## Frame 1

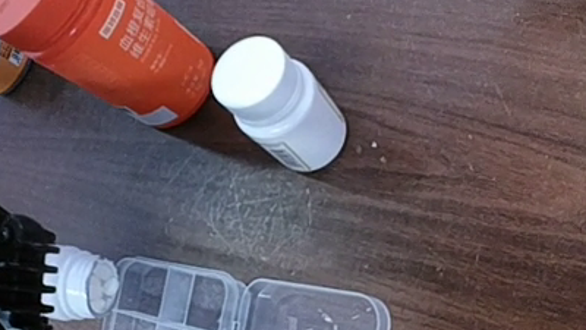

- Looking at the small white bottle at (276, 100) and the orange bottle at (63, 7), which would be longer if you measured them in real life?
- The orange bottle.
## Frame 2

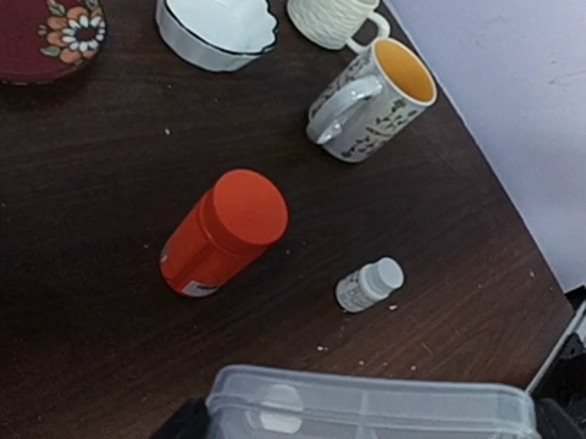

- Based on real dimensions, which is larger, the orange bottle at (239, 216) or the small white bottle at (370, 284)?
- The orange bottle.
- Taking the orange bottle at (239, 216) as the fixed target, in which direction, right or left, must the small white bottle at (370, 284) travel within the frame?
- Left.
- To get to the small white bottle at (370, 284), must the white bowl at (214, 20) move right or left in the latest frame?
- Right.
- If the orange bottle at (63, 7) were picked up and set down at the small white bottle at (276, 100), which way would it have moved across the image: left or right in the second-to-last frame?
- Right.
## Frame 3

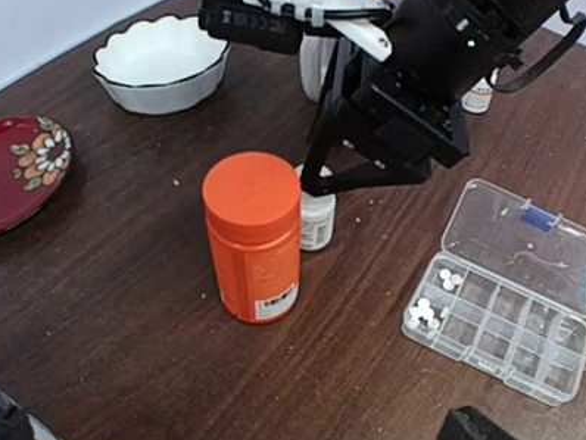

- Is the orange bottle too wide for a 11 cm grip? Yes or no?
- No.
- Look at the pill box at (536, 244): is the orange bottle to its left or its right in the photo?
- Left.
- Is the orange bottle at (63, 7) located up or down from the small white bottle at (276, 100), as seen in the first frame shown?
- Up.
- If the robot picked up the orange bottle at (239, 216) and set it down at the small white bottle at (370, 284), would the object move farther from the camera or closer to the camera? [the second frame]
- Farther.
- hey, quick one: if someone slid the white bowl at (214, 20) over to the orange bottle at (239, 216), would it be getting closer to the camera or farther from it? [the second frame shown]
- Closer.
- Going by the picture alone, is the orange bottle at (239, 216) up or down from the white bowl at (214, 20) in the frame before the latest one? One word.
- Down.
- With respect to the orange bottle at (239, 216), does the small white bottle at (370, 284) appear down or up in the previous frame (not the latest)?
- Down.
